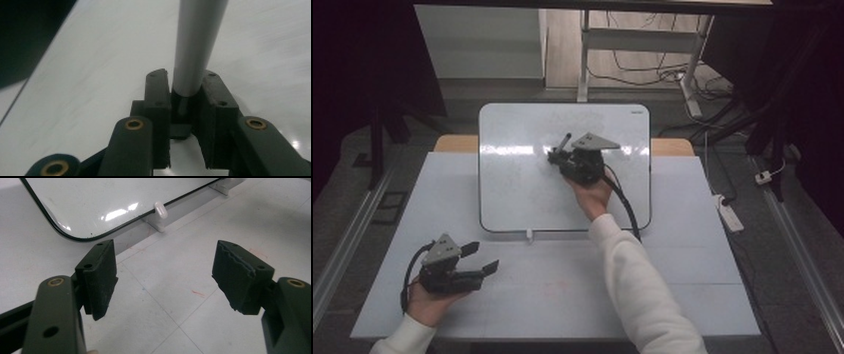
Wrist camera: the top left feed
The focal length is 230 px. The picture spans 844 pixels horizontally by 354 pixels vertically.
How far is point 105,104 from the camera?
6.12 inches

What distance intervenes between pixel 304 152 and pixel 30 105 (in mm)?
204

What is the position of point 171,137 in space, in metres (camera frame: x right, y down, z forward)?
(0.007, 0.021, 0.098)

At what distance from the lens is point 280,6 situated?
0.367 ft

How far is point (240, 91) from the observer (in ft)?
0.36

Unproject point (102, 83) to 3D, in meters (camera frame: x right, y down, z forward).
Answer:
(-0.038, -0.003, 0.164)

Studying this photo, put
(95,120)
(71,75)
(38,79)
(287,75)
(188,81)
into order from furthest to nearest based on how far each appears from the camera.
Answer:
1. (38,79)
2. (71,75)
3. (95,120)
4. (287,75)
5. (188,81)

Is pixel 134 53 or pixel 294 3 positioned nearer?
pixel 294 3

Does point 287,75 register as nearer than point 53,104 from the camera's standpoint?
Yes

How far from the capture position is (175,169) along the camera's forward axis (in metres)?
0.12

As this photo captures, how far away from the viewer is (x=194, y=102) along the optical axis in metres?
0.09

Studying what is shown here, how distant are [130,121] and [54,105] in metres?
0.13

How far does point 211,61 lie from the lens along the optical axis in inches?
4.85

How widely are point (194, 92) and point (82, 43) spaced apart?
13.9 cm

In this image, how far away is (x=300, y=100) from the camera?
0.310 feet

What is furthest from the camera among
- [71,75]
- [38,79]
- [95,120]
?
[38,79]

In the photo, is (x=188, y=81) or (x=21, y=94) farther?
(x=21, y=94)

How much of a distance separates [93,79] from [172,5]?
7.8cm

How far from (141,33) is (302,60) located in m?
0.10

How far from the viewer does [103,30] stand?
0.604 ft

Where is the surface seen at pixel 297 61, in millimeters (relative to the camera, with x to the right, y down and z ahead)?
(63, -12, 100)

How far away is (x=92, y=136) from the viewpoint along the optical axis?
0.15 meters

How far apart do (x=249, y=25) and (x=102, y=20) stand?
0.12 meters
